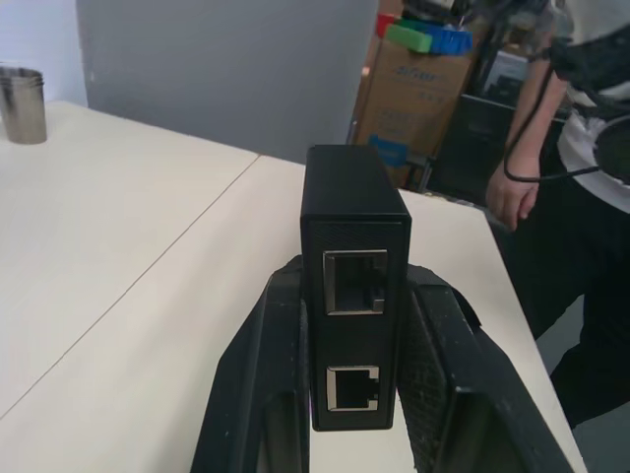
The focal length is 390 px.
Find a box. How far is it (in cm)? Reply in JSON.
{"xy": [352, 212], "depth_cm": 7.1}
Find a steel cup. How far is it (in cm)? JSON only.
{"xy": [23, 103], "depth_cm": 55.3}
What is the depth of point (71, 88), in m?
0.802
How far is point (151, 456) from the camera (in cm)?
23.4
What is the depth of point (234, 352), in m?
0.065
